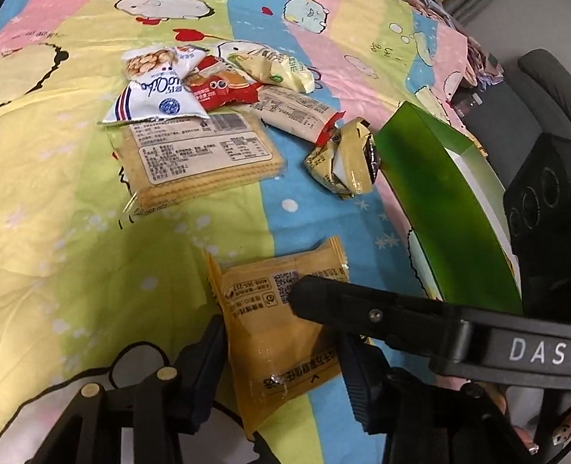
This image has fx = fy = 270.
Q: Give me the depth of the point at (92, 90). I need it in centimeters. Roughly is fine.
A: approximately 15 cm
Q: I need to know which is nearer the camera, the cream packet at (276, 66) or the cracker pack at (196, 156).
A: the cracker pack
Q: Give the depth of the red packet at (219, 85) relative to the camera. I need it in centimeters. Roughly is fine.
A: approximately 18 cm
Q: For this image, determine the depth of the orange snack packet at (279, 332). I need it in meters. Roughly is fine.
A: approximately 0.11 m
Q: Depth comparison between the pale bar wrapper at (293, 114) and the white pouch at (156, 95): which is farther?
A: the pale bar wrapper
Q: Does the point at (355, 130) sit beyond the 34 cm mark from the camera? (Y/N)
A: N
